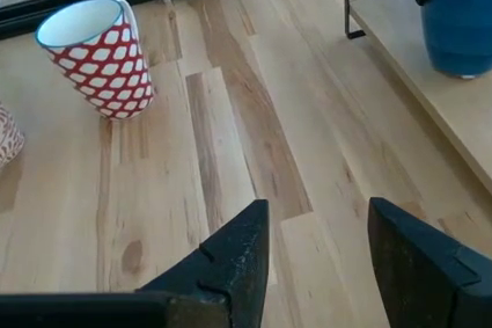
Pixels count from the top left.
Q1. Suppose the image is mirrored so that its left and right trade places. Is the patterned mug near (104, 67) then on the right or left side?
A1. right

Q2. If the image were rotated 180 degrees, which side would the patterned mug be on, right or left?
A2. right

